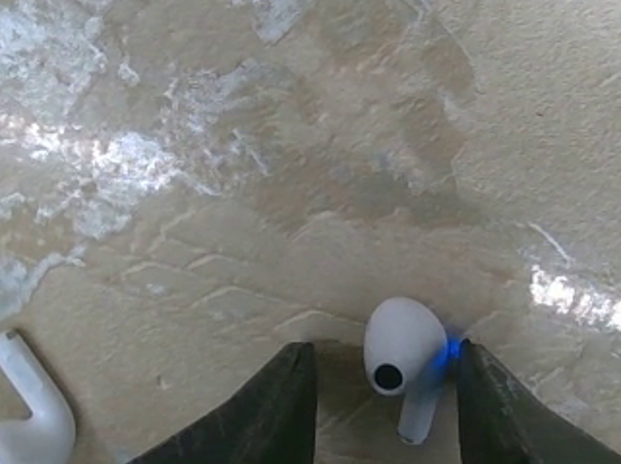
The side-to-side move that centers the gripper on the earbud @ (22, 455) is 70 mm to the left.
